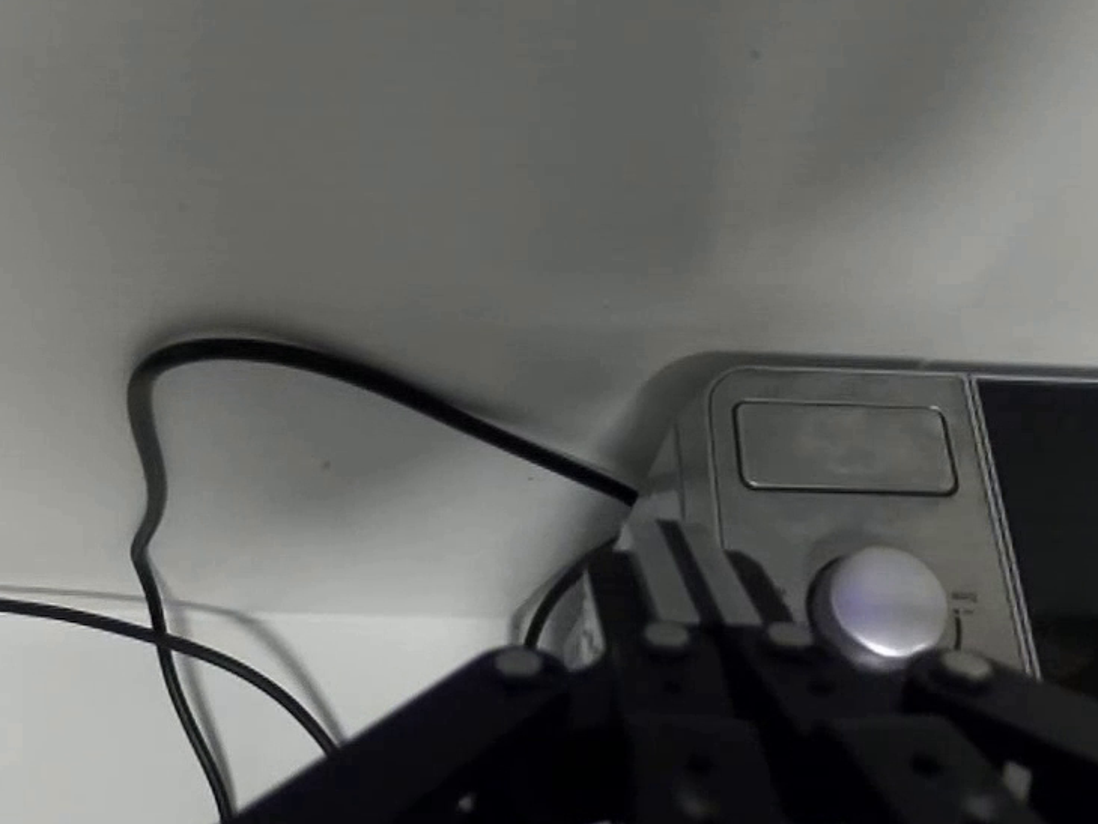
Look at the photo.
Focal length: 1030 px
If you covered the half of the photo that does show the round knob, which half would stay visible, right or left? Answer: left
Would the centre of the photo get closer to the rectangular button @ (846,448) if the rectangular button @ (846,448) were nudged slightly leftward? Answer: yes
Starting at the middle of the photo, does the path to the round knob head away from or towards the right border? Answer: towards
